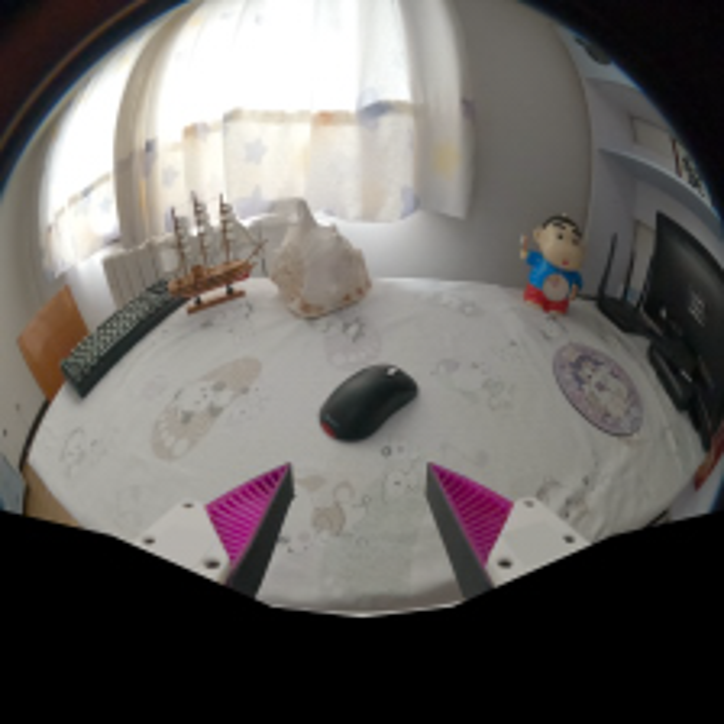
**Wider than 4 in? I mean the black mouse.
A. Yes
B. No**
B.

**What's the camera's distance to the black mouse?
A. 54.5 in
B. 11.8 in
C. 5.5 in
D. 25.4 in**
B.

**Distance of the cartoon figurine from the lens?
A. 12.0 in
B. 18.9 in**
B.

